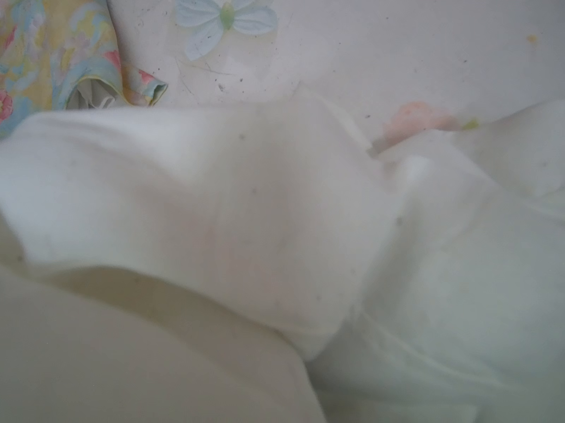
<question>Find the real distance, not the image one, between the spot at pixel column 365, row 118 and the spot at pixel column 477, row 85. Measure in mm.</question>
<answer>The spot at pixel column 365, row 118 and the spot at pixel column 477, row 85 are 66 millimeters apart.</answer>
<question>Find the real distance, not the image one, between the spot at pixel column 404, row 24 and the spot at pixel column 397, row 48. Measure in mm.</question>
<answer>The spot at pixel column 404, row 24 and the spot at pixel column 397, row 48 are 20 millimeters apart.</answer>
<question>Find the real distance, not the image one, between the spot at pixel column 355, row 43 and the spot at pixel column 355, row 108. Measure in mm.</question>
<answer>The spot at pixel column 355, row 43 and the spot at pixel column 355, row 108 are 53 millimeters apart.</answer>
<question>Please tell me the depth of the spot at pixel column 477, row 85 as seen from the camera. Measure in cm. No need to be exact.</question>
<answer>Looking through the camera, the spot at pixel column 477, row 85 is about 17 centimeters away.</answer>
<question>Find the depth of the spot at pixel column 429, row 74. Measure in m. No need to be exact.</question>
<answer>Seen from the camera, the spot at pixel column 429, row 74 lies at a depth of 0.17 meters.</answer>
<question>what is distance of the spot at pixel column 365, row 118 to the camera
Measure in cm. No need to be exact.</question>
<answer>The range from the camera to the spot at pixel column 365, row 118 is 17 centimeters.</answer>
